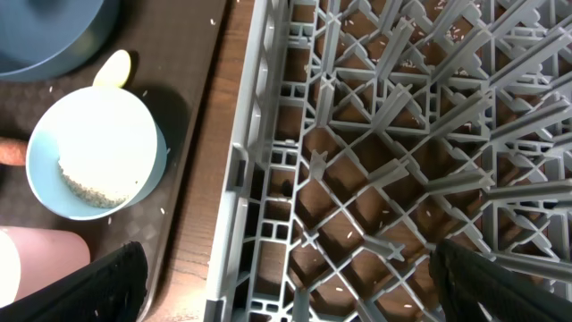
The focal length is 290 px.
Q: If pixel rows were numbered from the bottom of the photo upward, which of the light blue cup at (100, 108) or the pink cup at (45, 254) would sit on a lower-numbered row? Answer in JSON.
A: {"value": "the pink cup"}
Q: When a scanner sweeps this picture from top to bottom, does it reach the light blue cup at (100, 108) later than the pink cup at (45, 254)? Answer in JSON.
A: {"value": "no"}
